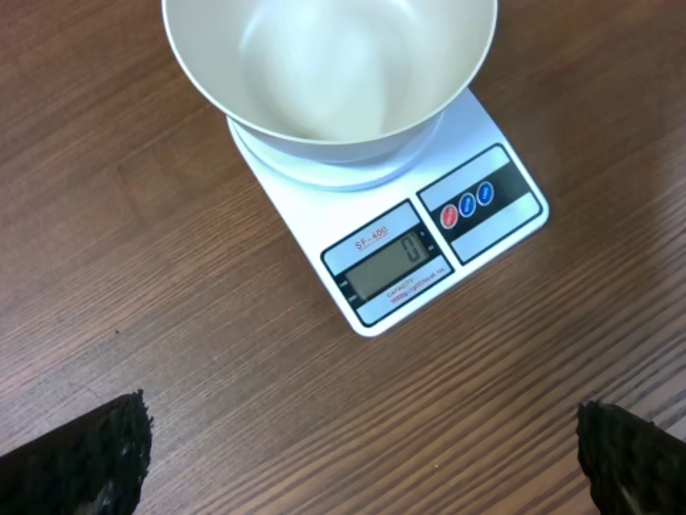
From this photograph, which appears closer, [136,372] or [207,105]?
[136,372]

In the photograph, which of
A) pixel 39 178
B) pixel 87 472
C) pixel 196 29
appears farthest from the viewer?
pixel 39 178

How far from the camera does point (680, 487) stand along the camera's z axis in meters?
0.066

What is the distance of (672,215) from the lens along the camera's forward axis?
0.311 metres

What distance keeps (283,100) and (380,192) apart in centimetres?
8.2

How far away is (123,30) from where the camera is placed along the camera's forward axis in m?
0.347

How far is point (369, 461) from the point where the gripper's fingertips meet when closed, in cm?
21.5

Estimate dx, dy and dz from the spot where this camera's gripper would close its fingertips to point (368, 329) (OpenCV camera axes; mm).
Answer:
(10, 11, 191)

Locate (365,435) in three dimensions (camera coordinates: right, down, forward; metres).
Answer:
(0.014, 0.112, 0.291)

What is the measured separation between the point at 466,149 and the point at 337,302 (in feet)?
0.424

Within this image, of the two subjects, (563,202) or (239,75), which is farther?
(563,202)

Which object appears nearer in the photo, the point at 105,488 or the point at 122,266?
the point at 105,488

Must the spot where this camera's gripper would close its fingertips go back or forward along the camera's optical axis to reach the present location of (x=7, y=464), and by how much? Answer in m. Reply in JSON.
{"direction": "back", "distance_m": 0.028}

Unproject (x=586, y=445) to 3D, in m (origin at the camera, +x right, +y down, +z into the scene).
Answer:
(0.053, 0.041, 0.097)

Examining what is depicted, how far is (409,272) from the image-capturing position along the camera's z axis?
290 millimetres

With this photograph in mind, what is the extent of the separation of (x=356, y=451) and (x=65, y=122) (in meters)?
0.298

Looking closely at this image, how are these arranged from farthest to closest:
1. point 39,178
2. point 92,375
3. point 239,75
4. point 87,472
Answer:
point 39,178 > point 92,375 > point 239,75 > point 87,472

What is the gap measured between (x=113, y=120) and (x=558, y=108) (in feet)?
1.039

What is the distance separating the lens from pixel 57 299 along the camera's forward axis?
311 millimetres

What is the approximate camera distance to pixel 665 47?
33.4 cm

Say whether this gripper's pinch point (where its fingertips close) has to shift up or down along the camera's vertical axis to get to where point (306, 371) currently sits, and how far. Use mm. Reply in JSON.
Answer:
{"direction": "down", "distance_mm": 39}

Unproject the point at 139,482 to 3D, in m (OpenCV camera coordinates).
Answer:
(-0.041, 0.045, 0.096)

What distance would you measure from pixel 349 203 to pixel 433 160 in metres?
0.062

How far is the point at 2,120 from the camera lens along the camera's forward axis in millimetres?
336

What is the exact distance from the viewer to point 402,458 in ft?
0.944

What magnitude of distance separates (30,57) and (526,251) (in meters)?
0.375

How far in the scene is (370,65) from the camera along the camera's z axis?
0.293 metres
